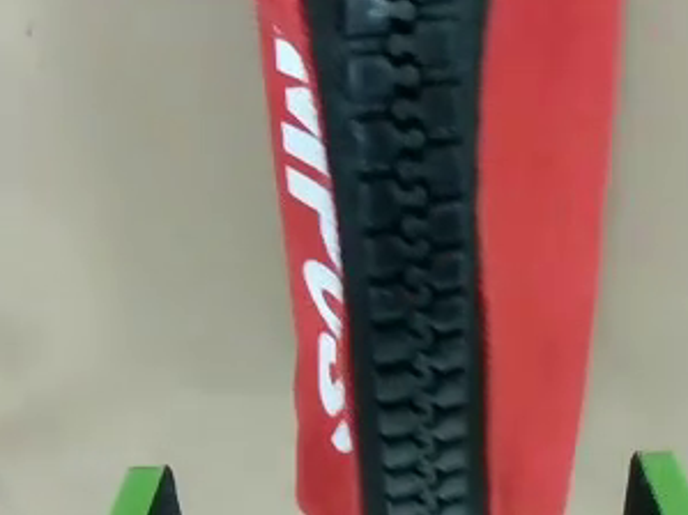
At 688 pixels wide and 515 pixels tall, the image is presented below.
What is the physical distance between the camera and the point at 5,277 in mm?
267

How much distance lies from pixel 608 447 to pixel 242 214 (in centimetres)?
14.5

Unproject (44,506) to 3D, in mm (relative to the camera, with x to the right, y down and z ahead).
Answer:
(-134, 111, 345)

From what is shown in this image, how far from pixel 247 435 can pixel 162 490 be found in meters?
0.167

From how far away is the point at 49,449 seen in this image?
12.53 inches

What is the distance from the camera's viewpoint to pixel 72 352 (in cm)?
28.2

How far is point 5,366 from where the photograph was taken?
11.53 inches

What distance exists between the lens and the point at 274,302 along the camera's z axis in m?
0.253

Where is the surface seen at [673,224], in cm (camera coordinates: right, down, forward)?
(8.9, -0.9, 21.5)

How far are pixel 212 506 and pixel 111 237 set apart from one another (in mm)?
129

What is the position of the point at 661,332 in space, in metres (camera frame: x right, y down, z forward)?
(0.095, 0.023, 0.237)

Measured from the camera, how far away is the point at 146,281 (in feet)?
0.841

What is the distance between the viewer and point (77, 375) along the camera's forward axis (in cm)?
28.9

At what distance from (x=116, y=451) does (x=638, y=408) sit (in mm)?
194

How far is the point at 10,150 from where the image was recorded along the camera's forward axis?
0.773 ft

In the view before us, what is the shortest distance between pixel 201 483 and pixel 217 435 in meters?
0.032

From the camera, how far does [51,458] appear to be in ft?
1.056
